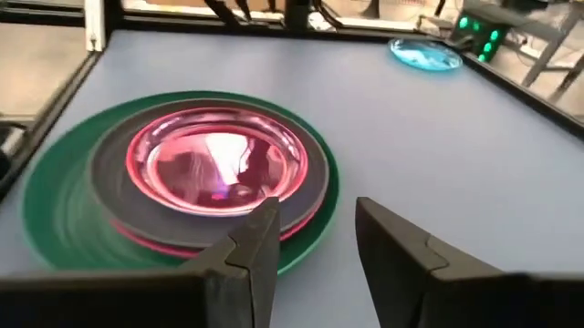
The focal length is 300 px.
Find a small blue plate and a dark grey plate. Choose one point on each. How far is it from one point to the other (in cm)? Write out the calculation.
Small blue plate: at (427, 55), depth ≈ 65.8 cm
Dark grey plate: at (312, 187), depth ≈ 25.5 cm
Offset across the image ≈ 39.0 cm
Depth offset = 65.8 - 25.5 = 40.3 cm
Straight-line distance = √(offset across the image² + depth offset²) = √(39.0² + 40.3²) = 56.1 cm
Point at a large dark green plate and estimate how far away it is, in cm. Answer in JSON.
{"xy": [55, 219], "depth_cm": 21.1}
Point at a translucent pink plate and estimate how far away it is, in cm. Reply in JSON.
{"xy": [214, 159], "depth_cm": 27.4}
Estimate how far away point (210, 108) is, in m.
0.307
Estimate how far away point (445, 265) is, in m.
0.060
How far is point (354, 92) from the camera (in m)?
0.487
